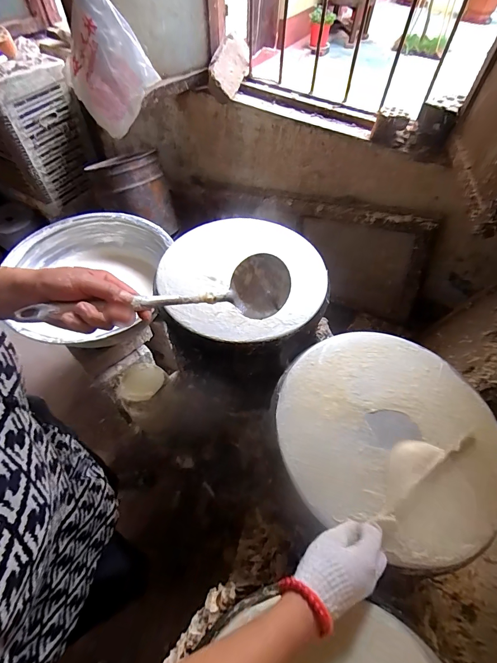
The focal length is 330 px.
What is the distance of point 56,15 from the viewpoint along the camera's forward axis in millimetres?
1937

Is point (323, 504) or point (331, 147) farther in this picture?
point (331, 147)

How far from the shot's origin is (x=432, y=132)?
1.035m

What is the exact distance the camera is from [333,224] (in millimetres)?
1313

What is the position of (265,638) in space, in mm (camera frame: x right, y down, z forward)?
(17, 291, 330)

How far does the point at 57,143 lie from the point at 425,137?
189.9cm

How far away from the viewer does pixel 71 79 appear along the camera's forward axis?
3.700 feet

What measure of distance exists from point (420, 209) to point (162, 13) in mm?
1194

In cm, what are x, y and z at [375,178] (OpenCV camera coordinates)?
(45.0, -54.3, 114.2)

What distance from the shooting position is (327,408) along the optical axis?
564 mm

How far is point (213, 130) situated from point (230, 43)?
12.82 inches

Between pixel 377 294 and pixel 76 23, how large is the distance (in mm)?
1422

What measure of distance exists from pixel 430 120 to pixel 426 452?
1.051m

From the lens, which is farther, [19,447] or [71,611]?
[71,611]

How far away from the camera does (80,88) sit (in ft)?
3.701

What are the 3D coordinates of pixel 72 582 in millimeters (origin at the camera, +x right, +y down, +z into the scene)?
(-225, 319, 443)

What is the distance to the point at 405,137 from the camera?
108.4cm

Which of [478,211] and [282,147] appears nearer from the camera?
[478,211]

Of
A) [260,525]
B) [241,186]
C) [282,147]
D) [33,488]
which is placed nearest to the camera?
[33,488]

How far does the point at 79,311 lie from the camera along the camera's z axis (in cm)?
38.3

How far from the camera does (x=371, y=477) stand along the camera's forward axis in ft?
1.658

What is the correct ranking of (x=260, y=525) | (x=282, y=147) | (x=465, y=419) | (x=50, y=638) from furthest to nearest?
(x=282, y=147)
(x=260, y=525)
(x=465, y=419)
(x=50, y=638)

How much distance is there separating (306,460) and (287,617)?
20.3 cm
